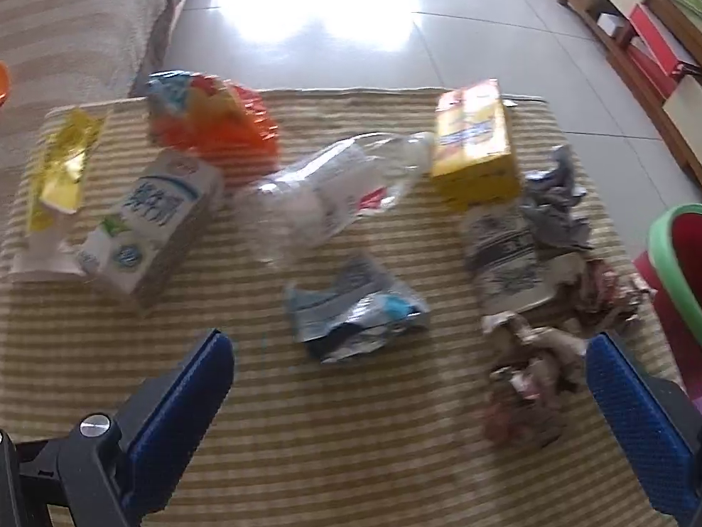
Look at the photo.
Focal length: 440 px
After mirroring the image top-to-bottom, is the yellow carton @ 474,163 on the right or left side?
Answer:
right
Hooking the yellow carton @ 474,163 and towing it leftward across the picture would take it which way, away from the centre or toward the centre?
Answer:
toward the centre
